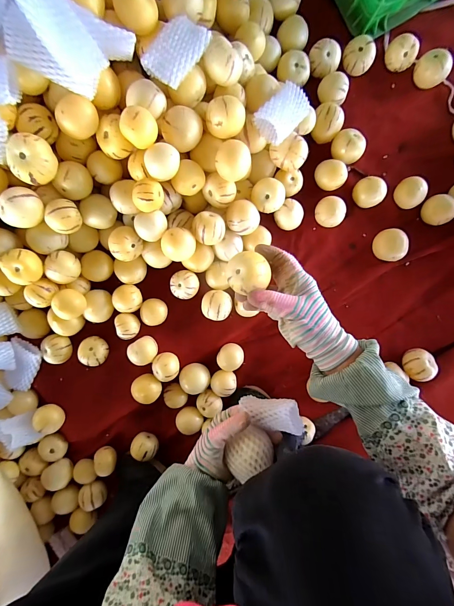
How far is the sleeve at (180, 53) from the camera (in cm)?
35.9
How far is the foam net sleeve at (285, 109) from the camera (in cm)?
42.3
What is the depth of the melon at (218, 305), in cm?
50.2
